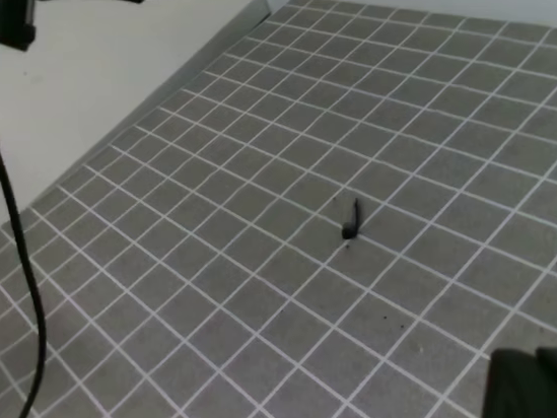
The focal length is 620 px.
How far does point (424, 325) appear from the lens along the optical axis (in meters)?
0.377

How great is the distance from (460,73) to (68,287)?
366mm

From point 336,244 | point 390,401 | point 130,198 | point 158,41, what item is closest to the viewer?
point 390,401

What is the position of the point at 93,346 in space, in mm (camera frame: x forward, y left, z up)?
(438, 131, -98)

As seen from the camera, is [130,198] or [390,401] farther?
[130,198]

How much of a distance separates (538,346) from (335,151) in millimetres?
229

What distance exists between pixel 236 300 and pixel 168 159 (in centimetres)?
19.0

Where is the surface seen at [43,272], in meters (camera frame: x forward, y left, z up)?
(0.508, 0.193, -0.052)

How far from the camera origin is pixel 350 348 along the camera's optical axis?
1.246ft

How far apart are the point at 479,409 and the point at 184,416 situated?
6.86 inches

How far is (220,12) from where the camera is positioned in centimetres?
73.5

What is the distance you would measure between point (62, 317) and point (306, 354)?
19.9 centimetres

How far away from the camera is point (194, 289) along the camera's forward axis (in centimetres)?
44.9

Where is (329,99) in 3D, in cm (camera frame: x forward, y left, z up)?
(56.0, -4.6, 9.8)

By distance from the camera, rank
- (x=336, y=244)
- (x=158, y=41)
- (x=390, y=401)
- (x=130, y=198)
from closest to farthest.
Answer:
(x=390, y=401) < (x=336, y=244) < (x=130, y=198) < (x=158, y=41)

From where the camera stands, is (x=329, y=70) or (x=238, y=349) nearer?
(x=238, y=349)

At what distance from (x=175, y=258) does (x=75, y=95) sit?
0.282 m

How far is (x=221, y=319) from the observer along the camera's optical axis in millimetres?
423

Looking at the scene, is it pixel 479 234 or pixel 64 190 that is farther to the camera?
pixel 64 190

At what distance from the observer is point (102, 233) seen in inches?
20.53

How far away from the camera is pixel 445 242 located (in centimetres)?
41.5

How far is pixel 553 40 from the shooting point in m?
0.517

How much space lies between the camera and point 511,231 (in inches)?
15.98
